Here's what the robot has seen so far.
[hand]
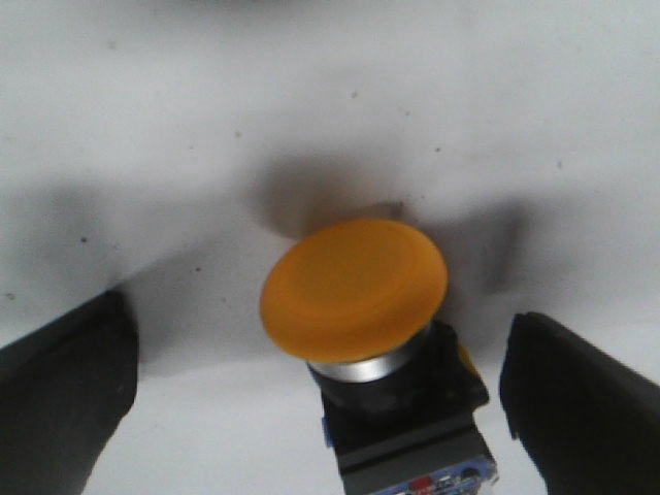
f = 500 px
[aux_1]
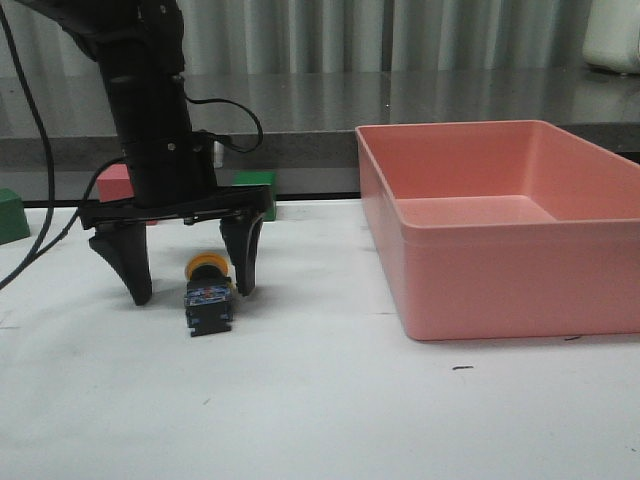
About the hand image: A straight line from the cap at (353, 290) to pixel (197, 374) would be 57 millimeters long.
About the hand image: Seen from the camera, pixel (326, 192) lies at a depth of 112 millimeters.
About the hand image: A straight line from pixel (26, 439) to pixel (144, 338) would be 50 millimeters long.
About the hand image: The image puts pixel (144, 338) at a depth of 121 millimeters.
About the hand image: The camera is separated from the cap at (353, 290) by 94 millimeters.
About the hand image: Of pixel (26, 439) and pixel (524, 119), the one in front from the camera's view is pixel (26, 439).
